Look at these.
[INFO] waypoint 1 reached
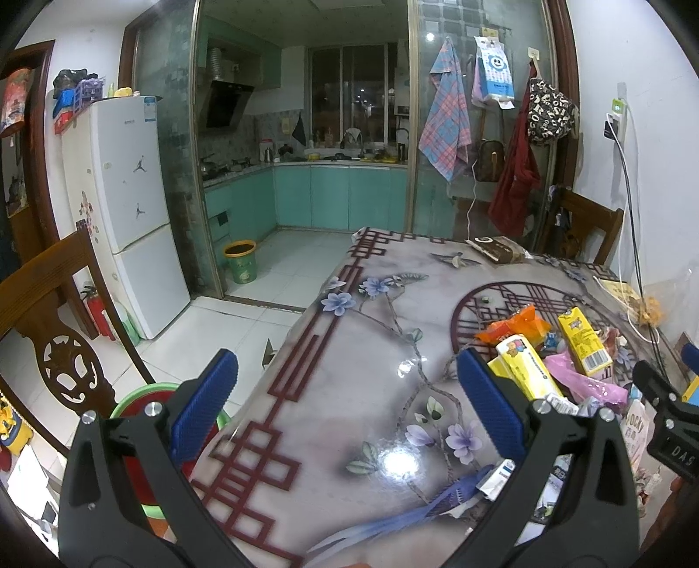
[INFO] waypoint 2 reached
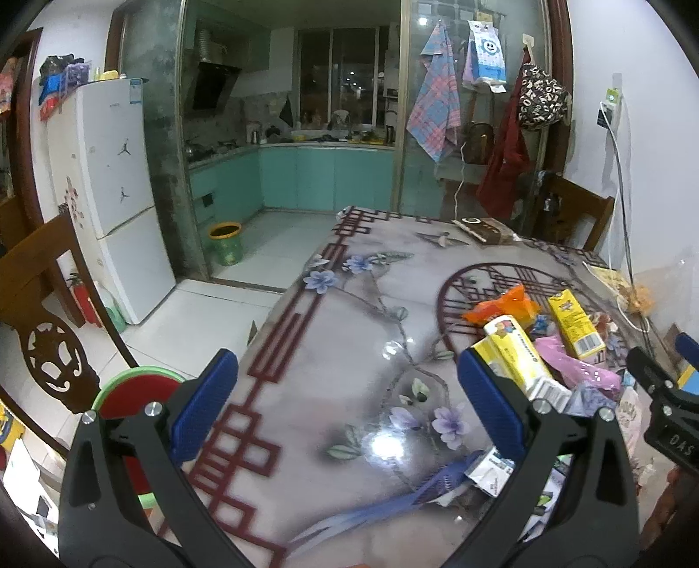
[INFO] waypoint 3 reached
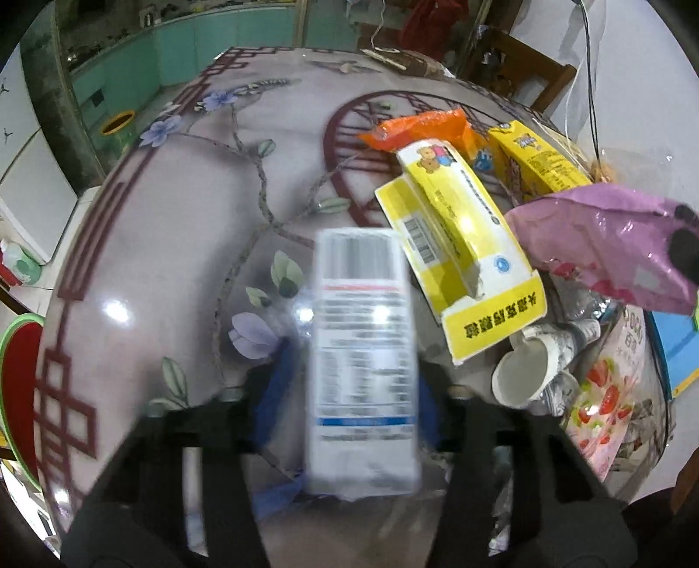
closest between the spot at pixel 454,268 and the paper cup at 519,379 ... the paper cup at 519,379
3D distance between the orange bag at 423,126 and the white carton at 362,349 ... 18.0 centimeters
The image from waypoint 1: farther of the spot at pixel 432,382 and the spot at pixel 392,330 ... the spot at pixel 392,330
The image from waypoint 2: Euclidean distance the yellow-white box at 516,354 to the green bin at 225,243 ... 191.6 centimeters
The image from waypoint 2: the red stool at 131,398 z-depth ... 32.8 centimeters
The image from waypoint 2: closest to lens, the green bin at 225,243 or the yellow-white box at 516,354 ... the yellow-white box
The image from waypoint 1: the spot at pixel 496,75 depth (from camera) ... 73.0 centimeters
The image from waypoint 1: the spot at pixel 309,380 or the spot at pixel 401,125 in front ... the spot at pixel 309,380
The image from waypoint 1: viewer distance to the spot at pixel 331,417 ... 27.4 centimeters
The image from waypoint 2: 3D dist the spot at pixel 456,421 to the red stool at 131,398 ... 51.9 centimeters
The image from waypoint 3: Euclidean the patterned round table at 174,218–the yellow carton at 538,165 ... 27.3 centimeters
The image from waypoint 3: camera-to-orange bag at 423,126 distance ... 18.7 centimeters
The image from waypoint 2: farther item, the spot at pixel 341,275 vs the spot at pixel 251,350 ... the spot at pixel 341,275
